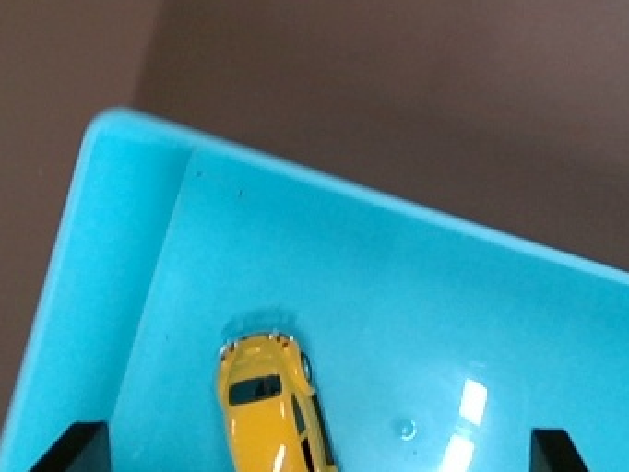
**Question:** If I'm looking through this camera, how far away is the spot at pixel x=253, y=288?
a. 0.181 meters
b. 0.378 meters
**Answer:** b

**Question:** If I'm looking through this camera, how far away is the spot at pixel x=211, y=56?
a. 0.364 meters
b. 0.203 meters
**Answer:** a

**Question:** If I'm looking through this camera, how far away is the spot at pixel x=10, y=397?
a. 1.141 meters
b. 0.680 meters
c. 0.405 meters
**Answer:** c

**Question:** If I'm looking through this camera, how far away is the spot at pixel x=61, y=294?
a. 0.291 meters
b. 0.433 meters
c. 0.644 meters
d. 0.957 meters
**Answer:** a

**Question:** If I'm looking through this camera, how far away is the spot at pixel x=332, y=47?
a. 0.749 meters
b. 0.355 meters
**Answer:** b

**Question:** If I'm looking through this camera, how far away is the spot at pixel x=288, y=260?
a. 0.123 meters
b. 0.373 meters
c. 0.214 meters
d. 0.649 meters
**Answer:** b

